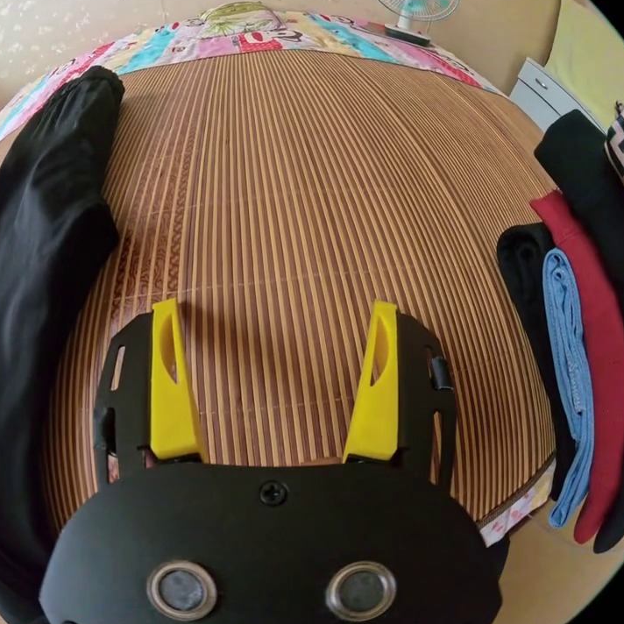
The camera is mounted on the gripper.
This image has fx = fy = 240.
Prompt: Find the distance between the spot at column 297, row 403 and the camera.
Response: 6.5 inches

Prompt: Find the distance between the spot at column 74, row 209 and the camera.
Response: 5.6 inches

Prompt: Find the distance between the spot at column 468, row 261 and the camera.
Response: 9.2 inches

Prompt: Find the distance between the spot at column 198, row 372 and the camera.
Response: 6.3 inches

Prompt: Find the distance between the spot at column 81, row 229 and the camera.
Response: 5.6 inches

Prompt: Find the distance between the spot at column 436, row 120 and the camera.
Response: 13.2 inches

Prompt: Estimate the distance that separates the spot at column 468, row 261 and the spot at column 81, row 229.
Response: 14.7 inches

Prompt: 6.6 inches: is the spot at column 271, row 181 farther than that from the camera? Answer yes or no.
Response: Yes

